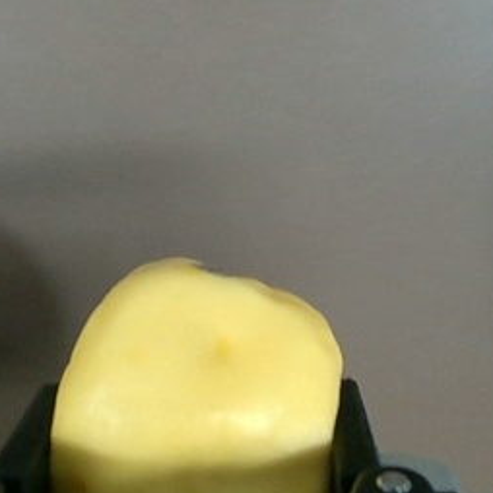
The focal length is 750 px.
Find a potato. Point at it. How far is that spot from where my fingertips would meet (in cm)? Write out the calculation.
Where the fingertips would meet: pixel (197, 416), depth ≈ 16.4 cm
Potato: pixel (191, 422), depth ≈ 12.9 cm
Forward = object depth − fingertip depth = 12.9 − 16.4 = -3.5 cm
Right of the fingertips ≈ 0.1 cm
Down from the fingertips ≈ -1.2 cm
Straight-line distance = √(forward² + right² + down²) = √((-3.5)² + 0.1² + (-1.2)²) = 3.7 cm
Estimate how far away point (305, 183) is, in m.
0.452
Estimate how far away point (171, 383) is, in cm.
13.2
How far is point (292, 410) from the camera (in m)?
0.134
